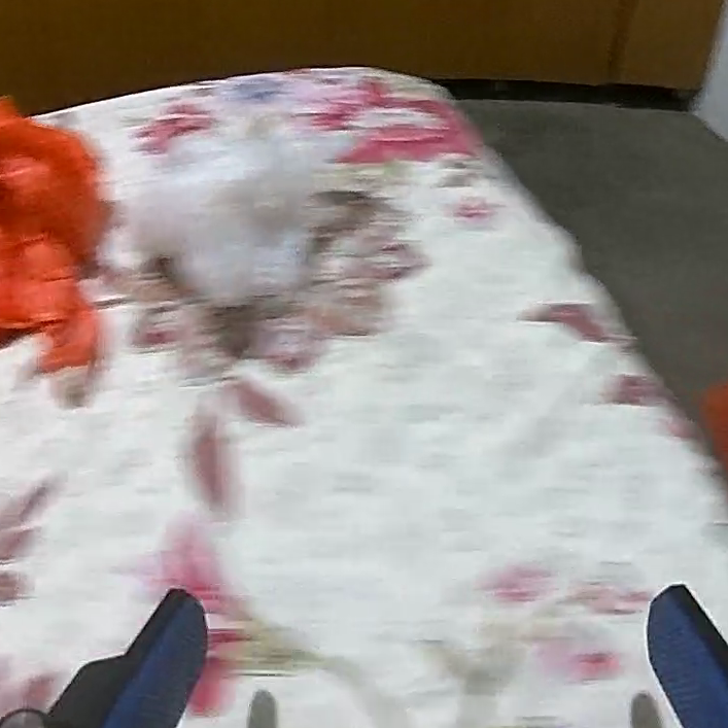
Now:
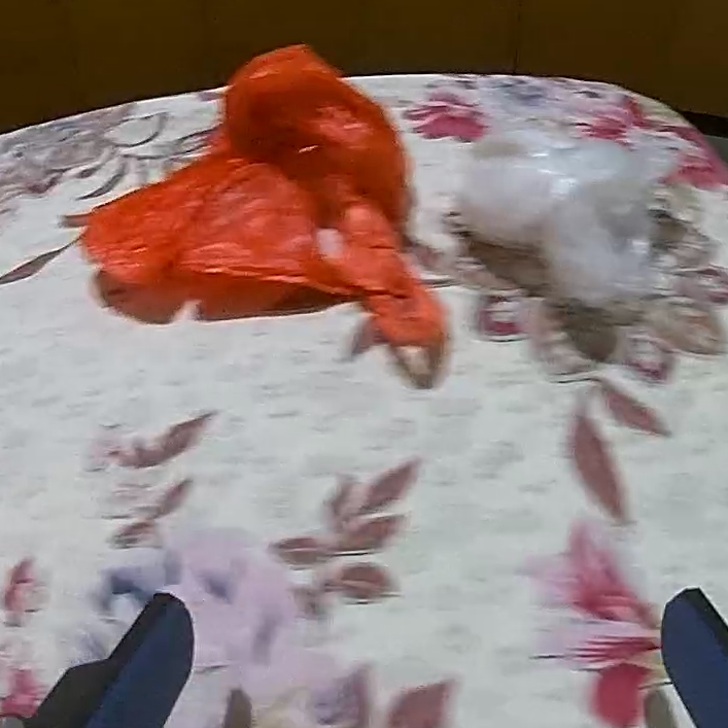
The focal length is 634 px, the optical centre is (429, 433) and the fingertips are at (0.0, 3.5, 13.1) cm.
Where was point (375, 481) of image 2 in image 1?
[21, 497]
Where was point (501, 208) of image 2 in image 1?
[157, 222]
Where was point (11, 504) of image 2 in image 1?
out of view
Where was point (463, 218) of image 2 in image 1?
[142, 235]
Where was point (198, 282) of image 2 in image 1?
out of view
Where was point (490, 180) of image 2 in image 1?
[156, 195]
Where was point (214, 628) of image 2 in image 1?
out of view
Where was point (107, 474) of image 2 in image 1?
out of view
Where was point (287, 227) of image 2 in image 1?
out of view
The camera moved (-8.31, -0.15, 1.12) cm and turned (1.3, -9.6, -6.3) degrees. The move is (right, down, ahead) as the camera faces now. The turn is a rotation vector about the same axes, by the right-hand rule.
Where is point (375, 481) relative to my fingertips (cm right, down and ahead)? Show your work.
In image 1: (21, 497)
Lens distortion: too large to triangulate
Depth ≈ 17.4 cm
Right of the camera = (x - centre x) · depth / focal length = (375 - 429) · 17.4 / 634 = -1.5 cm
Down from the camera = (y - centre y) · depth / focal length = (481 - 433) · 17.4 / 634 = 1.3 cm
Offset = (right, down, depth) - fingertips = (-1.5, 1.3, 17.4) - (0.0, 3.5, 13.1) = (-1.5, -2.2, 4.3) cm
Between the fingers? no
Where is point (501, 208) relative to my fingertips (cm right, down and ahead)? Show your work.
In image 1: (157, 222)
Lens distortion: too large to triangulate
Depth ≈ 21.8 cm
Right of the camera ≈ 2.6 cm
Down from the camera ≈ -8.1 cm
Offset = (right, down, depth) - fingertips = (2.6, -8.1, 21.8) - (0.0, 3.5, 13.1) = (2.6, -11.6, 8.7) cm
Between the fingers? no
